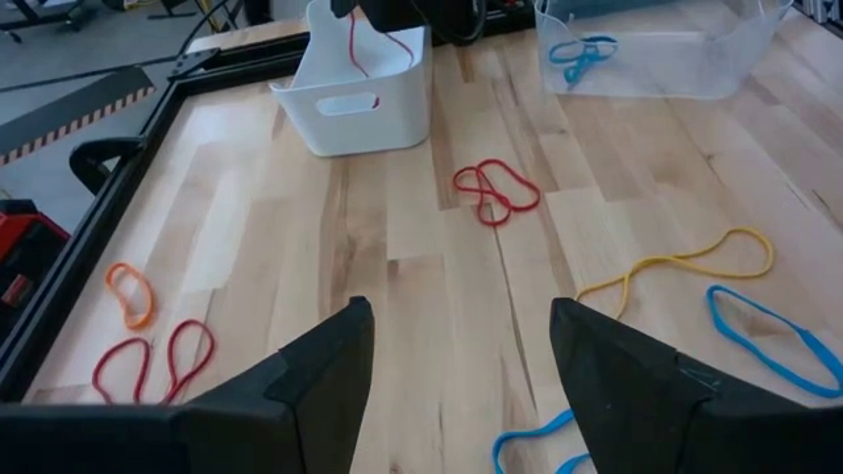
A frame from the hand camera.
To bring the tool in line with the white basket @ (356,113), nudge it left.
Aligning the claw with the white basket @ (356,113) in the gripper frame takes 7 centimetres to the left and 3 centimetres up.
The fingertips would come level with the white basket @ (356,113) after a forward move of 30 centimetres.
